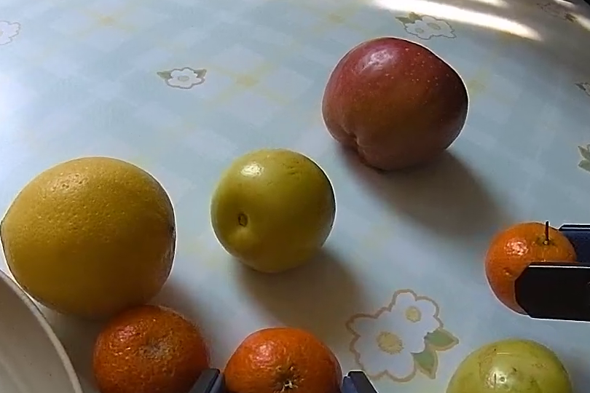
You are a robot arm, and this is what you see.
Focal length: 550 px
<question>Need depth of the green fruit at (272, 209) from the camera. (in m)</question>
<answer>~0.192 m</answer>
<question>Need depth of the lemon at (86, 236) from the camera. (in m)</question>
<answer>~0.163 m</answer>
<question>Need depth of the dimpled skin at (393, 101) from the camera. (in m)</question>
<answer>~0.232 m</answer>
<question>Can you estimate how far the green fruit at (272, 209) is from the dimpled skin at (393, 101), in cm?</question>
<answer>~8.5 cm</answer>
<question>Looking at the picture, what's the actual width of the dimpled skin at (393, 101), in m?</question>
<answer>~0.066 m</answer>
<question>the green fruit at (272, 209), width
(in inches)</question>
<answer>~1.8 in</answer>
